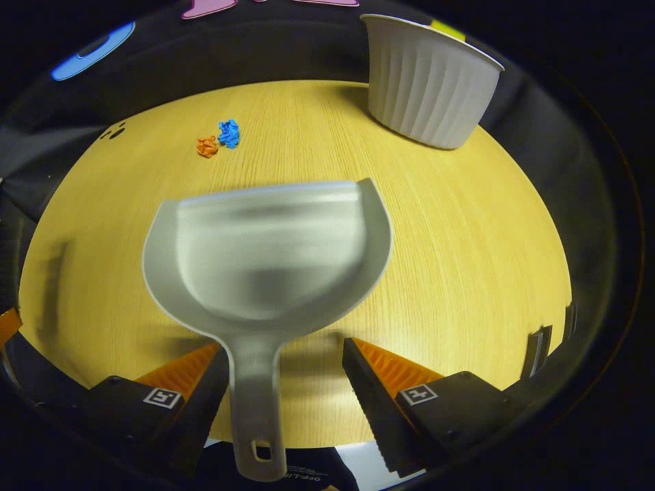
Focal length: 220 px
Question: Is point column 116, row 341 more distant from the camera than 0.08 m?
Answer: Yep.

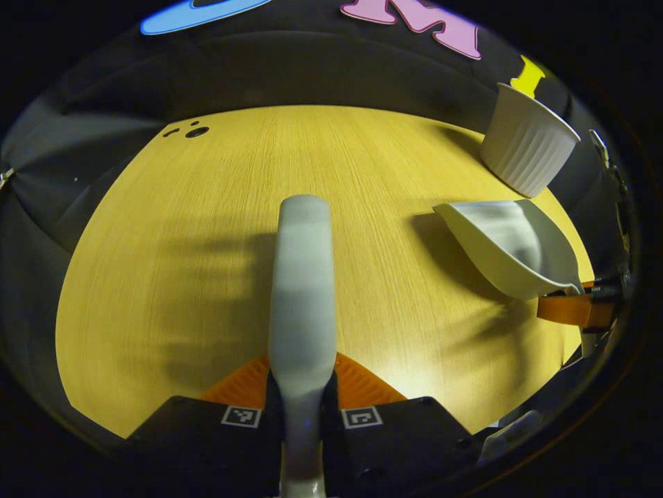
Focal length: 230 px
Question: Is point column 417, row 276 more distant from the camera than 0.11 m?
Answer: Yep.

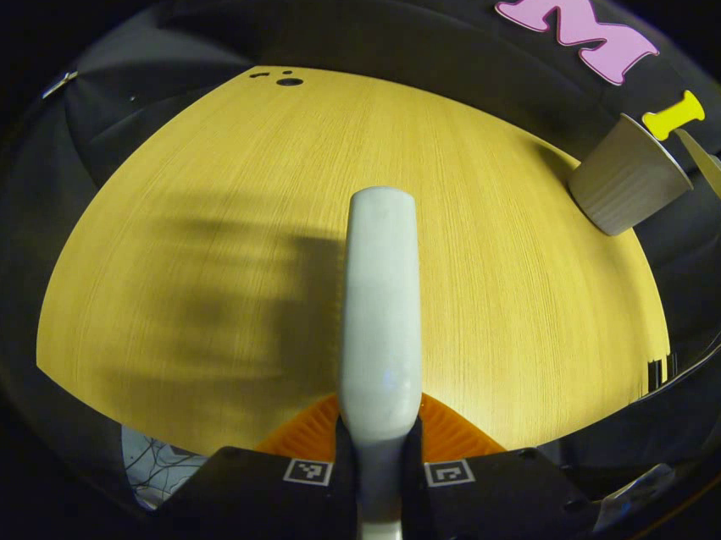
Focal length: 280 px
Question: Is point column 488, row 189 more distant from the camera than 0.2 m?
Answer: Yep.

